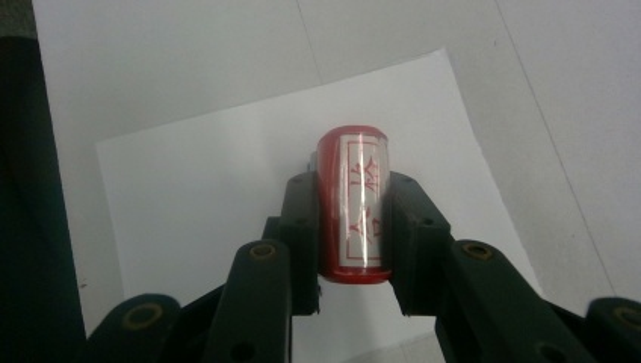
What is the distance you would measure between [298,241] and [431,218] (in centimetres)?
3.1

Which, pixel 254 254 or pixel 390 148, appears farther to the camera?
pixel 390 148

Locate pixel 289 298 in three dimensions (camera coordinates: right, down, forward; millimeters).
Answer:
(-5, 21, 59)

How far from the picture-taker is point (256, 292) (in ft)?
0.19

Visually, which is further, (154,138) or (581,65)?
(581,65)

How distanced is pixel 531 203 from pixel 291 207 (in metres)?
0.11

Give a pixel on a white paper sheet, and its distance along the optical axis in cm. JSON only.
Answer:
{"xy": [227, 188], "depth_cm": 12.7}

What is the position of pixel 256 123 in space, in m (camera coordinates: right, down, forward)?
(-0.026, -0.023, 0.133)

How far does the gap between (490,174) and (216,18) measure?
0.435ft

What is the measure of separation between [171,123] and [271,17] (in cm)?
6.2

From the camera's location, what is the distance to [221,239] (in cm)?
12.3

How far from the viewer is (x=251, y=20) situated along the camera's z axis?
0.14 meters

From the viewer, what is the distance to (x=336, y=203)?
0.09 m

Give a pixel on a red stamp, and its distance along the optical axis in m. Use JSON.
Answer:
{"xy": [353, 171], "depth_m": 0.093}

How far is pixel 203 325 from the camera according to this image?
6.5cm

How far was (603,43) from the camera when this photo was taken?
15.4cm

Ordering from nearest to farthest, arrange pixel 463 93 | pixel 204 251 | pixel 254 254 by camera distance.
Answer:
pixel 254 254
pixel 204 251
pixel 463 93

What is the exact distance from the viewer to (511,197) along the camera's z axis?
137mm

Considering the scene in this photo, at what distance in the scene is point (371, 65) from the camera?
0.14 meters
